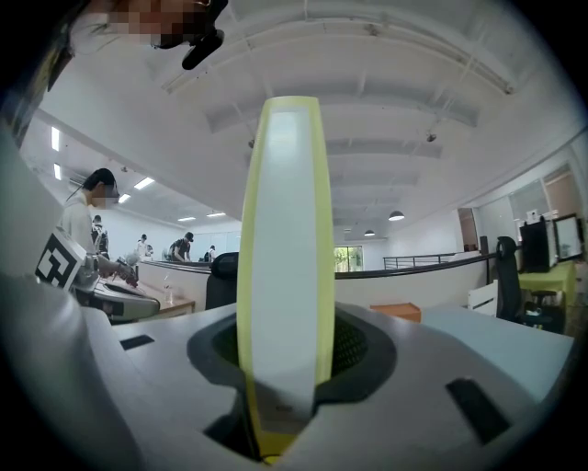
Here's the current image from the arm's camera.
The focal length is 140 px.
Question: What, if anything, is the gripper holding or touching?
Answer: A tall, flat-faced object with yellow edges

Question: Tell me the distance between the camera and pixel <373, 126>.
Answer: approx. 221 centimeters

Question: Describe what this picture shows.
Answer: A fisheye view from a gripper shows a tall pale object with yellow edges up close, in a big bright room where several people are standing in the background.

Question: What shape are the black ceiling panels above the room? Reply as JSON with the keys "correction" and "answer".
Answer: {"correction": "The ceiling is white, not black.", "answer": "It is curved, with ribs running across it."}

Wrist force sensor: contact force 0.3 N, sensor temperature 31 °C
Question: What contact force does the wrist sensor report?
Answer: 0.3 N

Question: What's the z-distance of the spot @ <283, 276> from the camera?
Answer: approx. 6 centimeters

